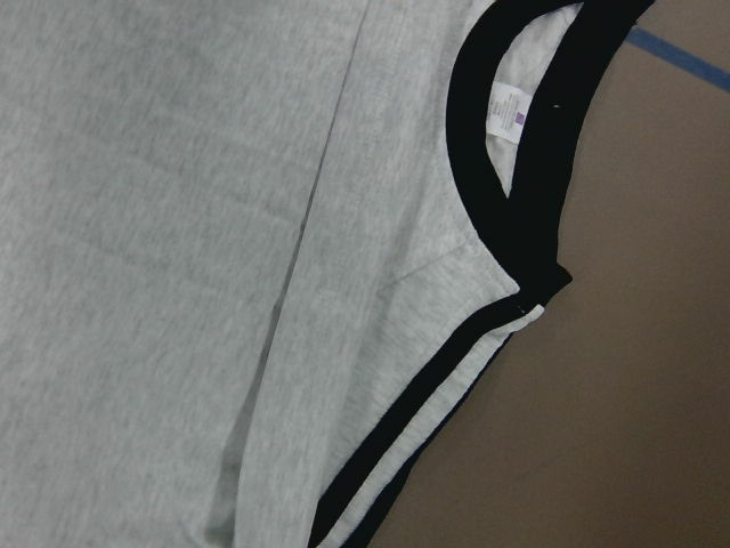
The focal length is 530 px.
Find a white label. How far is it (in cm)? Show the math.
Pixel: (508, 102)
Edges: (499, 136), (513, 86)
Span in the image = sqrt((513 - 499)**2 + (136 - 86)**2) = 52 px
Actual span ~ 2.6 cm
Distance from the camera = focal length * actual span / span in the image = 530 * 2.6 / 52 = 26.5 cm
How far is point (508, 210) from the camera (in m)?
0.26
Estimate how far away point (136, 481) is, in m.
0.22
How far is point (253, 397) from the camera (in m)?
0.23
